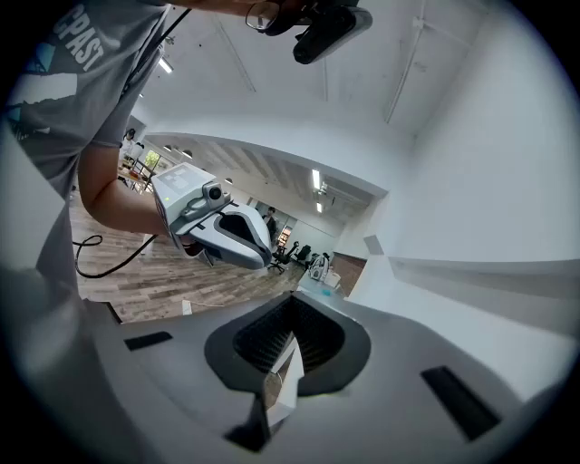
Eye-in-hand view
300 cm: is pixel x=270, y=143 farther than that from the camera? no
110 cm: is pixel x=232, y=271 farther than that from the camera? yes
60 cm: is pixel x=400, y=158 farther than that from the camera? yes
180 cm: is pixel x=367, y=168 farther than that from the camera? no
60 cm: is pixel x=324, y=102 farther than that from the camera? yes
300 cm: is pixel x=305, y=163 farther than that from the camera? no
